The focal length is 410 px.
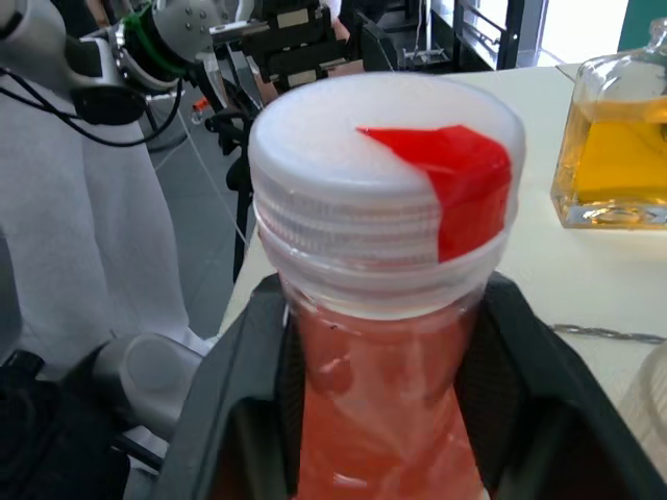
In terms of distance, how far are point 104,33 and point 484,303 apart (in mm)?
405

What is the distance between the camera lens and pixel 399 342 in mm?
64

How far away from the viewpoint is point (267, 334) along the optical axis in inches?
2.42

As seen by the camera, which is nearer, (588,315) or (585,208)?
(588,315)

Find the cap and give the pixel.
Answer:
(386,168)

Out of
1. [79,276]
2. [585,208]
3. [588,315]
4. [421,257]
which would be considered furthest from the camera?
[79,276]

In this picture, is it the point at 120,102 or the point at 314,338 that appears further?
the point at 120,102

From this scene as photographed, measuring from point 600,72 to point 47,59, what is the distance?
0.409 m

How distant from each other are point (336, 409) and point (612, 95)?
306 millimetres

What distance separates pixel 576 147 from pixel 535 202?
0.066 m

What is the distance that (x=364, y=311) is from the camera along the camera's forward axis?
0.060 metres

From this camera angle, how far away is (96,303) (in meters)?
0.652

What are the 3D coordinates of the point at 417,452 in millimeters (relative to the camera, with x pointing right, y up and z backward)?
(17, -42, -83)

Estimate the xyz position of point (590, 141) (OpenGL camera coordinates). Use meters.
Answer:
(0.181, 0.074, -0.287)

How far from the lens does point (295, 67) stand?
213 millimetres

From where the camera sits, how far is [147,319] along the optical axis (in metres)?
0.880

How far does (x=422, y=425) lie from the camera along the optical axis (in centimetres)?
7.9

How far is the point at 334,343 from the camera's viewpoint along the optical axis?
6.6cm
